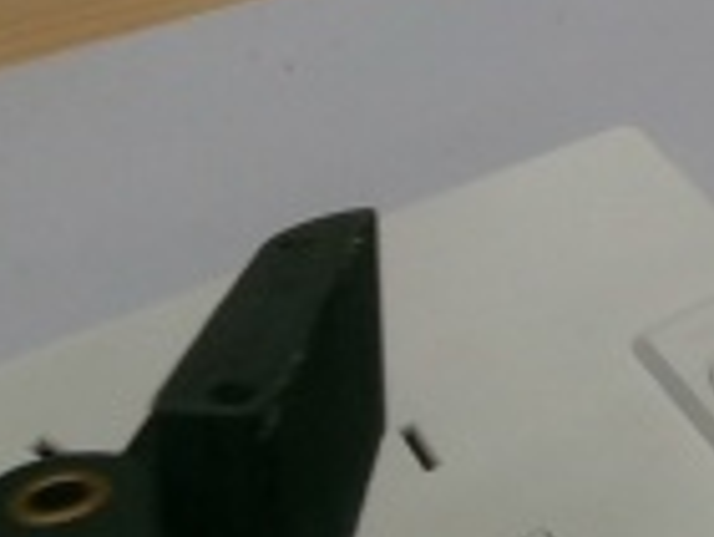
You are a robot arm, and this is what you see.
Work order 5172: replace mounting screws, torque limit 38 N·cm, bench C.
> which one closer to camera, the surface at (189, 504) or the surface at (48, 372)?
The surface at (189, 504).
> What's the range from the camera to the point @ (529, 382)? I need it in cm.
The point @ (529, 382) sits about 16.5 cm away.
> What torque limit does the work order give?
The work order gives a torque limit of 38 N·cm.
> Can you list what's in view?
Black gripper part, white panel, grey surface, wood-toned edge
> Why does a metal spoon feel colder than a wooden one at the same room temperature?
Metal conducts heat away from your hand faster than wood does, so it feels colder.
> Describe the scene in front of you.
A black, angular part, likely of my gripper, rises from the bottom of the view, with a brass-coloured ring beside it. Behind it is a whitish panel with rounded corners and a small dark slot, lying on a pale grey surface. A strip of wood-toned material shows in the top left corner, and the picture is rather blurry.
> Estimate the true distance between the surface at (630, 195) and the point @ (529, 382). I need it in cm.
Just about 4.5 cm.
